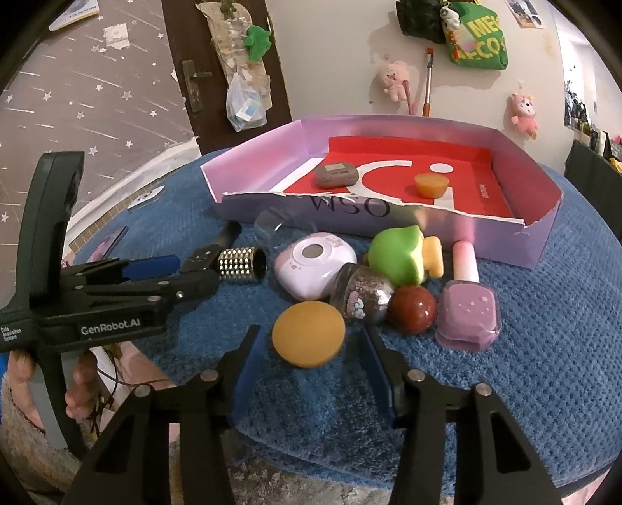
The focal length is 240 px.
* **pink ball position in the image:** not in the image
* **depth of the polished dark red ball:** 111 millimeters
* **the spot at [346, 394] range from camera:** 104 millimeters
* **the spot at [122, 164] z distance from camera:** 513 millimeters
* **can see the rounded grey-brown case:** yes
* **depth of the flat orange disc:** 115 millimeters
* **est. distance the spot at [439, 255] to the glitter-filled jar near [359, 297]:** 56 millimeters
